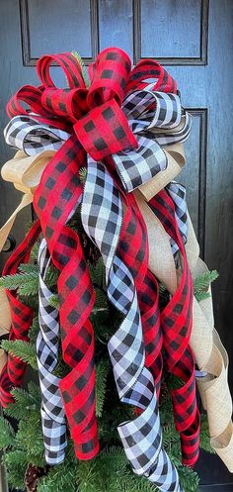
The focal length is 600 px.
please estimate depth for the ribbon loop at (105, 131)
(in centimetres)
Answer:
approx. 86.2 cm
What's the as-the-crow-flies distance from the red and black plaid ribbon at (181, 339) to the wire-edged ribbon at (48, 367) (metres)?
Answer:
approx. 0.220 m
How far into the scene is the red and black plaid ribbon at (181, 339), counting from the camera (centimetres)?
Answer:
approx. 95.4 cm
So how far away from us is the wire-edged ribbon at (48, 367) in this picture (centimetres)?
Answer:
approx. 97.6 cm
